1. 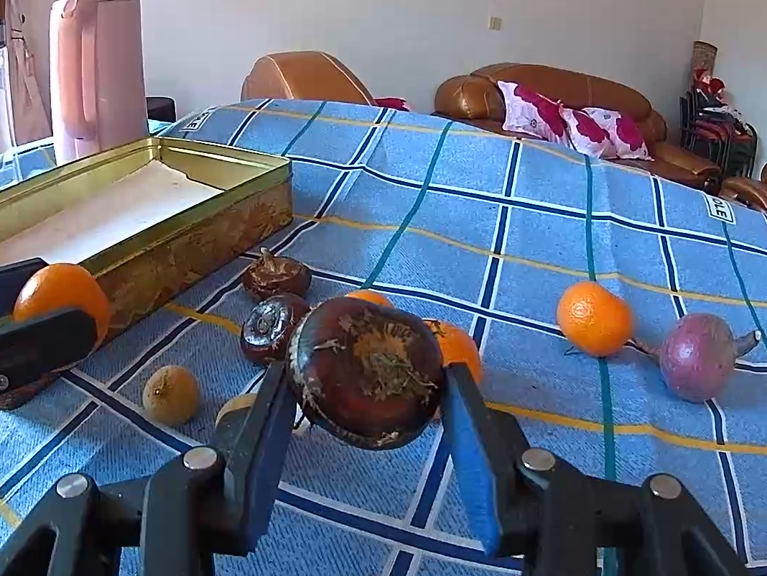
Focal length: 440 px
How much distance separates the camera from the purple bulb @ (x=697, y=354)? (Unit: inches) about 7.1 inches
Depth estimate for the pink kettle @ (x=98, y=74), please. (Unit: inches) about 16.1 inches
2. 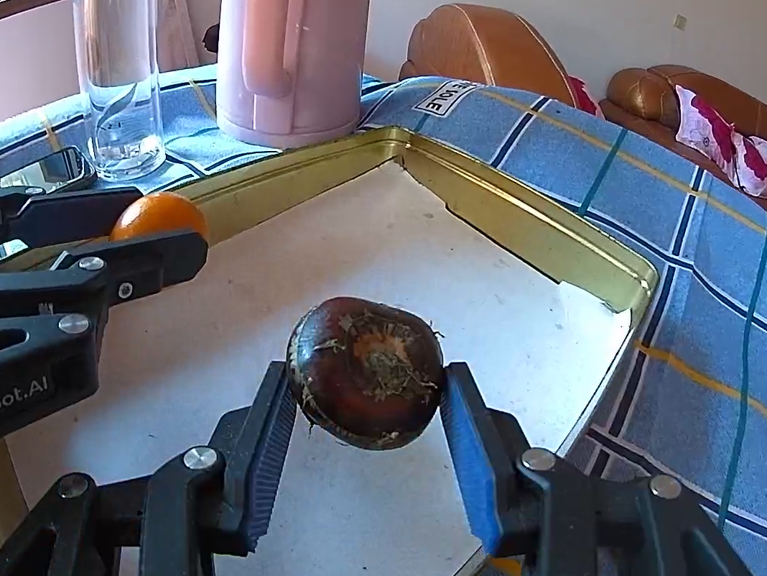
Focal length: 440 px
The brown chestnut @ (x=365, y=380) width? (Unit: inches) about 1.5 inches
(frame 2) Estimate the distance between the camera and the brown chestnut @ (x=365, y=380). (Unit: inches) about 3.9 inches
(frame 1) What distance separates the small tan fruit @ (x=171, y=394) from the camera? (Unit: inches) about 6.5 inches
